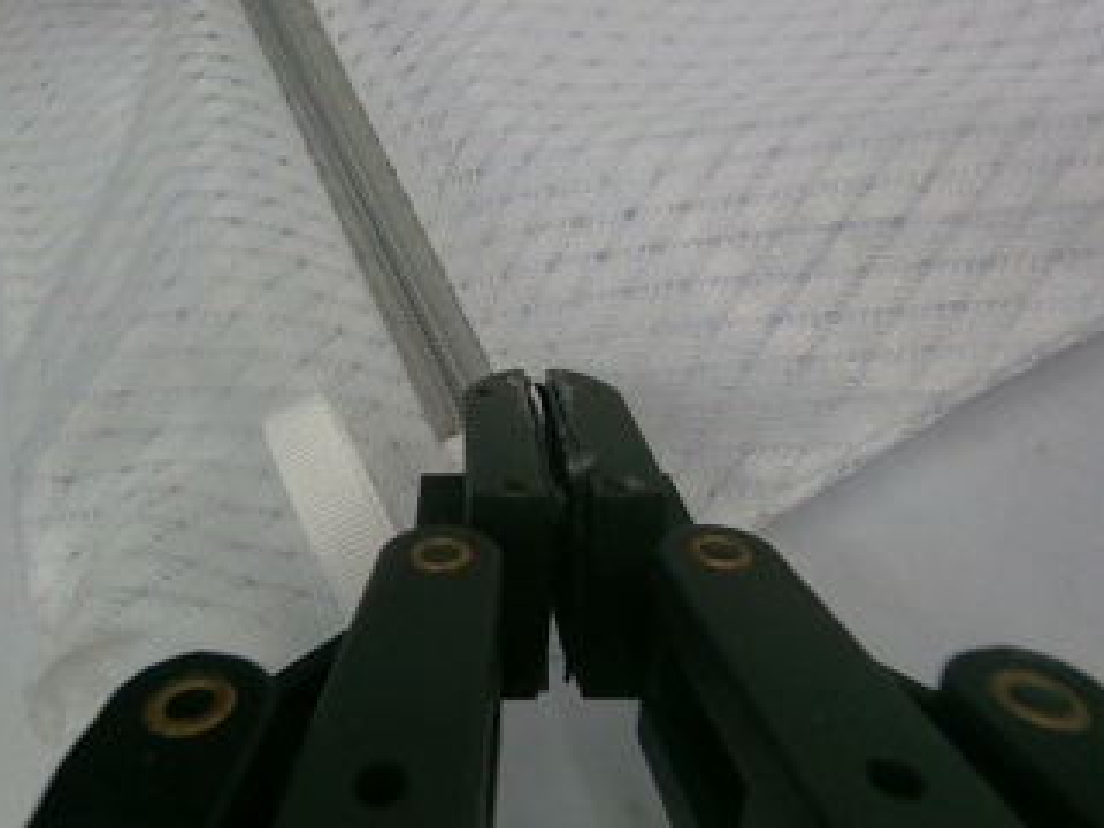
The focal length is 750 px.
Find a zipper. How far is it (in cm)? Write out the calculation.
Position in the image: (367, 208)
Endpoints: (342, 221), (402, 195)
Size in pixels = sqrt((402 - 342)^2 + (221 - 195)^2) = 65 px
True size ≈ 1.2 cm
Distance = focal length * true size / size in pixels = 750 * 1.2 / 65 = 13.8 cm
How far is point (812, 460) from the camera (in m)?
0.094
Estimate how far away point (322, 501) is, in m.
0.092
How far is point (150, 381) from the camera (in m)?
0.118
